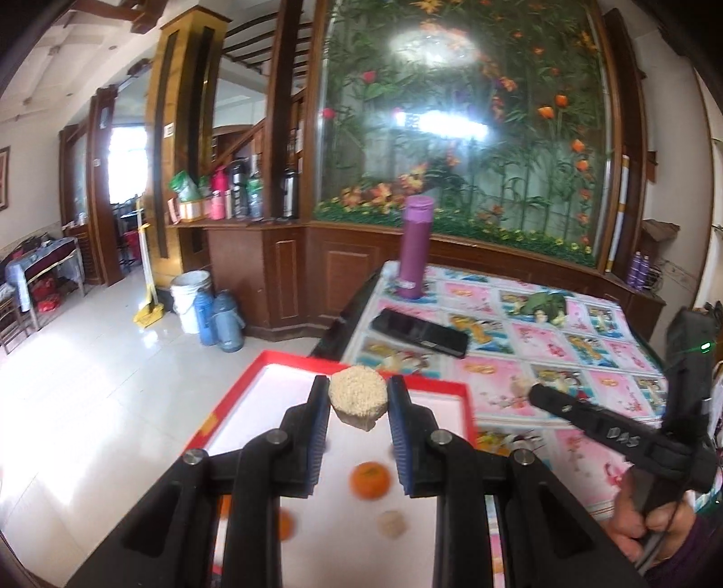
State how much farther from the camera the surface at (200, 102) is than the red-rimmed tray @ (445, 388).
42.2 inches

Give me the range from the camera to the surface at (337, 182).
56.8 inches

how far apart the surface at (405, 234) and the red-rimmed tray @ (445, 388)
14.0 inches

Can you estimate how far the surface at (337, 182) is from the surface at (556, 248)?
51.9 inches

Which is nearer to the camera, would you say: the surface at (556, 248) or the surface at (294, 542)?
the surface at (294, 542)

